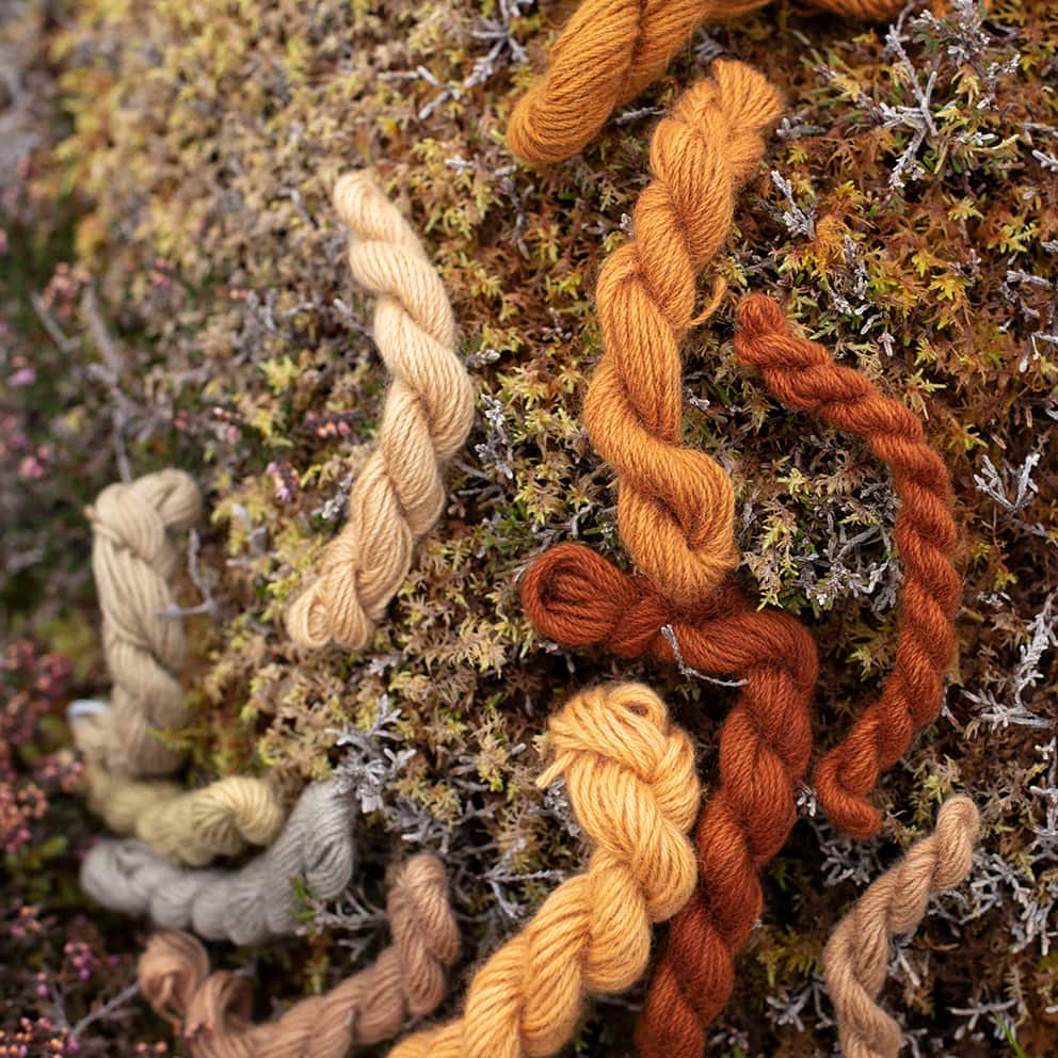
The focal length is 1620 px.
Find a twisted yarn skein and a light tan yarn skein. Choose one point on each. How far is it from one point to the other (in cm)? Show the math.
Twisted yarn skein: pixel (914, 546), depth ≈ 54.9 cm
Light tan yarn skein: pixel (402, 430), depth ≈ 58.0 cm
Gap across the image ≈ 18.0 cm
Depth gap = 58.0 − 54.9 = 3.1 cm
Total distance = √(gap across the image² + depth gap²) = √(18.0² + 3.1²) = 18.3 cm
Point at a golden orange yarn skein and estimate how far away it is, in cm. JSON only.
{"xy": [657, 326], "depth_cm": 55.4}
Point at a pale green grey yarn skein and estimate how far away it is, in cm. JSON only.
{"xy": [239, 888], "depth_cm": 62.1}
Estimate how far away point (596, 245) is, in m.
0.608
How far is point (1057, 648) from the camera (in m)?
0.582
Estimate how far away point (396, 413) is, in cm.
58.1
